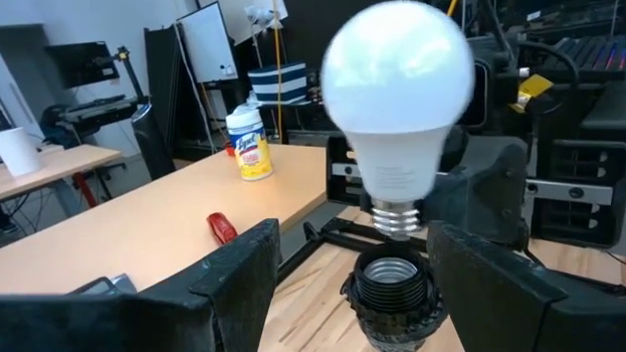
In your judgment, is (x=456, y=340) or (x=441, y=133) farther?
(x=456, y=340)

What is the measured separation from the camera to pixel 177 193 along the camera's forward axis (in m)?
1.046

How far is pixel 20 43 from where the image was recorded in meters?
2.618

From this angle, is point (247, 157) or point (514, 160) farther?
point (247, 157)

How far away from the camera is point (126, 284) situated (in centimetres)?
65.4

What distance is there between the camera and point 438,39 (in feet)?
0.360

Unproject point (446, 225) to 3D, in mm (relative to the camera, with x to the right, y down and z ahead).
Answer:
(40, 15, 97)

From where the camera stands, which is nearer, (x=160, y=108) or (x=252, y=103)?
(x=252, y=103)

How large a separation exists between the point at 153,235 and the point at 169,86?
260.5 cm

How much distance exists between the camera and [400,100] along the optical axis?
0.112 meters

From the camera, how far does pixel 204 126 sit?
3336mm

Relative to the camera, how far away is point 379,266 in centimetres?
15.0

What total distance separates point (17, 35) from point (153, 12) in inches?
40.72

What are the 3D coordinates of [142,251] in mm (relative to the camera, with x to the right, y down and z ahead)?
(-402, 178, 763)

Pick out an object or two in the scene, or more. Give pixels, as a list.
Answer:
- black socket (395, 286)

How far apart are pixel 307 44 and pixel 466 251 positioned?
2767mm

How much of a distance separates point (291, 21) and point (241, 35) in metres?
0.476

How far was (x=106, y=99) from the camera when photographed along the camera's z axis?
241.8cm
